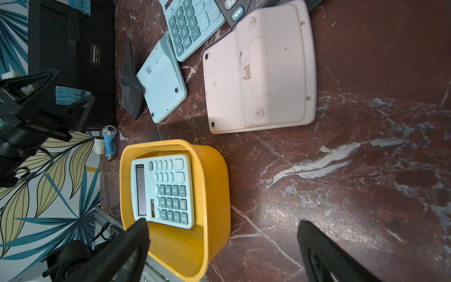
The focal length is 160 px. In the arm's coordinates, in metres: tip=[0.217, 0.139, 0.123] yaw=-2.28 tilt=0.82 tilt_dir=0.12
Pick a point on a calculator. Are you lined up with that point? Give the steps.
Calculator: pixel (160, 183)
Where the gripper would land, going straight down: (283, 189)
Offset right in the image ≈ -0.222 m
Offset up in the image ≈ -0.019 m (measured parallel to the ground, though from here the point appears above the landing spot)
Image right, in the arm's axes = (cos(yaw), sin(yaw)) = (cos(-2.28), sin(-2.28)) = (-0.651, -0.759)
Image up, in the arm's axes = (-sin(yaw), cos(yaw)) = (0.759, -0.651)
Move = offset right * image right + offset up * image up = -0.222 * (-0.651, -0.759) + (-0.019) * (0.759, -0.651) = (0.130, 0.181) m
New position = tip + move = (0.217, 0.139) + (0.130, 0.181) = (0.347, 0.320) m
Length of the move = sqrt(0.130^2 + 0.181^2) = 0.223 m
Lined up (within 0.02 m)? 0.223 >= 0.02, so no
